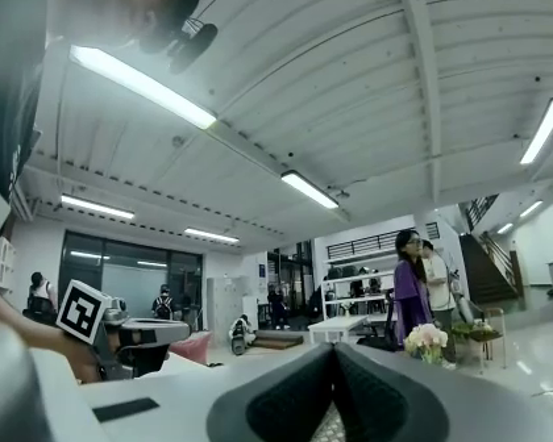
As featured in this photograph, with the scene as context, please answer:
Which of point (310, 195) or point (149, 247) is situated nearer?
point (310, 195)

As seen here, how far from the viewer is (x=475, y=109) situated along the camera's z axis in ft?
4.402

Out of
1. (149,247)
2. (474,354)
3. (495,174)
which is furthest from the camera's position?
(149,247)

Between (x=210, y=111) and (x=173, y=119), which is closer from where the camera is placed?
(x=210, y=111)

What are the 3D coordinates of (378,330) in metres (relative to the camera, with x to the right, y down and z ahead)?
(1.503, 1.702, 2.477)

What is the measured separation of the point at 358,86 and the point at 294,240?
399.3 centimetres

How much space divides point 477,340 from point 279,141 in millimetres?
3183

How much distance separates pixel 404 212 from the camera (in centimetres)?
346.7

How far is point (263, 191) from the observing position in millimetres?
3350

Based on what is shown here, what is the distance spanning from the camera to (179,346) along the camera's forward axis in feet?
5.457

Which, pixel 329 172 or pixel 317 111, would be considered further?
pixel 329 172

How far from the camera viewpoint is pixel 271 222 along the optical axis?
15.218 ft

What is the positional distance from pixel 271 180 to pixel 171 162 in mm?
1397

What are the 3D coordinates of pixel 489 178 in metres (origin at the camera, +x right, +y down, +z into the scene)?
(3.784, -0.972, 2.320)

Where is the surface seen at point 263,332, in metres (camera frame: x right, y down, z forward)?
(-0.463, 2.997, 5.024)

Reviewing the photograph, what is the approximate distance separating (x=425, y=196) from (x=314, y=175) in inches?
92.31

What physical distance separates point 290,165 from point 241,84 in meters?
1.257

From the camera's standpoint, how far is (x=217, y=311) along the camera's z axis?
5057mm

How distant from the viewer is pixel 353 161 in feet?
8.378

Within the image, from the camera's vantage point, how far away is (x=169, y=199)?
348.4 cm

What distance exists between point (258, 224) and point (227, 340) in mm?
3189

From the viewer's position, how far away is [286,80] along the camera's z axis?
1.596 meters

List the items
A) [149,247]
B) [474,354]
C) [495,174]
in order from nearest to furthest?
[474,354] → [495,174] → [149,247]
